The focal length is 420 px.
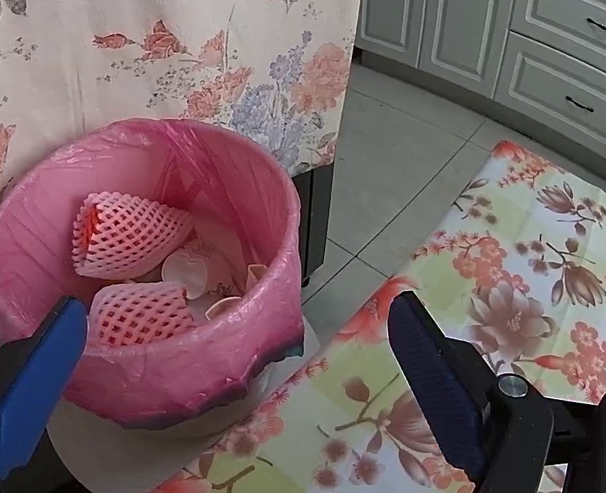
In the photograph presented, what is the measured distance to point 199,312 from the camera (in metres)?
0.42

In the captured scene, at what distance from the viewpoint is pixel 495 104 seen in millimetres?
1611

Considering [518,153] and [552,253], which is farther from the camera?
[518,153]

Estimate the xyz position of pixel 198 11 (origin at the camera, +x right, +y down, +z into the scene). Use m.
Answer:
(-0.104, -0.243, 0.380)

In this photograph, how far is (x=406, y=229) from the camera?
1.25 m

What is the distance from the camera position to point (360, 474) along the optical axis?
24.1cm

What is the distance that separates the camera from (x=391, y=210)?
1.30 meters

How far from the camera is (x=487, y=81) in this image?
1568 millimetres

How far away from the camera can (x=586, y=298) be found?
32.6cm

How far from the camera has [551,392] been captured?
27.1 centimetres

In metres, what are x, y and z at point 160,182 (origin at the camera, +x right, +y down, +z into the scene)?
(-0.140, -0.061, 0.395)

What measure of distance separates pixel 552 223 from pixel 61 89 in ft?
1.69

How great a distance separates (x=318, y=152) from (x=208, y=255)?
363 mm

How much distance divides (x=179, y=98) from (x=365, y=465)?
40.3cm

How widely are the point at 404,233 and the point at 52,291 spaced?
104.2 centimetres

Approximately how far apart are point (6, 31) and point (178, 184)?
225 mm

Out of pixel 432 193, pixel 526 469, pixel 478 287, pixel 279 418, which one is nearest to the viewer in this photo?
pixel 526 469

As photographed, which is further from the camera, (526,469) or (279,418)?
(279,418)

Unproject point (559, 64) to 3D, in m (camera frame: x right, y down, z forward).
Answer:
(1.025, -0.641, 1.298)

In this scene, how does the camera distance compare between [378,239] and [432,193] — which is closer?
[378,239]

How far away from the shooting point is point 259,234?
38.6 centimetres

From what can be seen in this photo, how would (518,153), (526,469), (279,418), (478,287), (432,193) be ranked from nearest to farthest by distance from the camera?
(526,469) → (279,418) → (478,287) → (518,153) → (432,193)

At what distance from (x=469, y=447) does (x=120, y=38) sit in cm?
42.6
